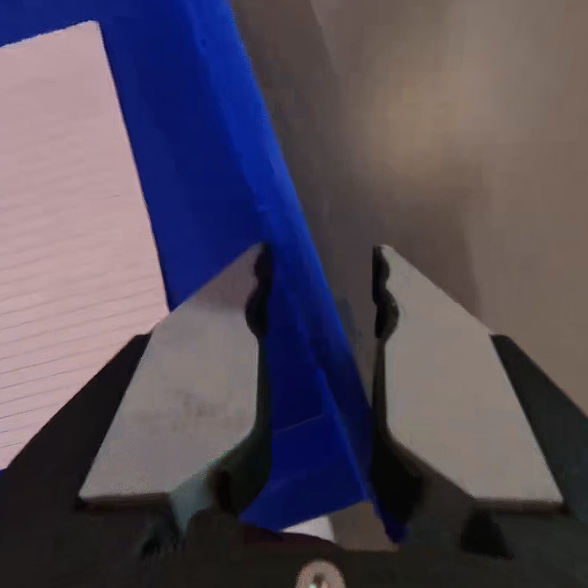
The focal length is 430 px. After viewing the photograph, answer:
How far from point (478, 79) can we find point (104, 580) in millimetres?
220

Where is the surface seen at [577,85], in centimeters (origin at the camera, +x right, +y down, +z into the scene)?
(13.3, -9.7, 18.8)

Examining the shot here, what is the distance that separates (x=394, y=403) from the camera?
7.7 centimetres

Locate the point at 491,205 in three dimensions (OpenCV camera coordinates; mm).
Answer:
(93, -41, 191)

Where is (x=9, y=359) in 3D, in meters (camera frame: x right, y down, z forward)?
(-0.125, 0.029, 0.204)

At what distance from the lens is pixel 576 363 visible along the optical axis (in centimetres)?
18.8

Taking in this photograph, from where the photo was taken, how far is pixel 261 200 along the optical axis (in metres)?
0.180

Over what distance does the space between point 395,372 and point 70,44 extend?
0.210 m

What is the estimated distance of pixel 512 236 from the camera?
190 mm

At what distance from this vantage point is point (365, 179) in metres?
0.195

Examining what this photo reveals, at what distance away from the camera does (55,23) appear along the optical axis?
0.658ft

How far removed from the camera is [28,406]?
204 mm

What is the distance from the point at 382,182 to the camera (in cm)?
19.5

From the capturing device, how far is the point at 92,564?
0.058 meters
